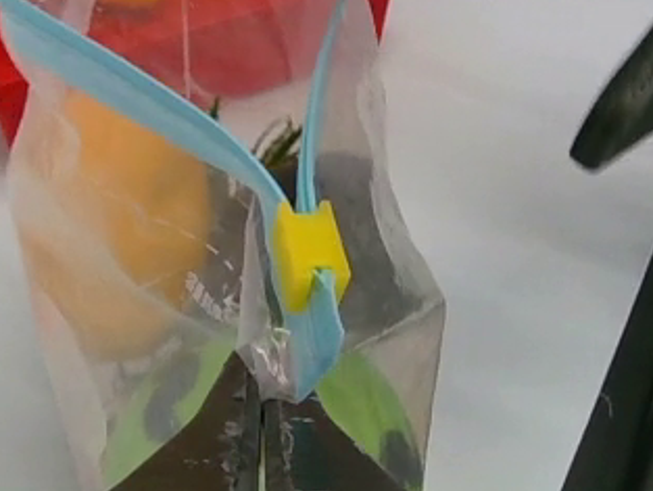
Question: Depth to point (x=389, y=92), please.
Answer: 56.0 cm

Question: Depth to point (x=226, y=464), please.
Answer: 9.1 cm

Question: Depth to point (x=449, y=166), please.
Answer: 51.7 cm

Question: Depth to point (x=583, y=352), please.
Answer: 43.3 cm

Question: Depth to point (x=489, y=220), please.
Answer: 48.9 cm

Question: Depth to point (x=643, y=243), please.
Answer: 48.3 cm

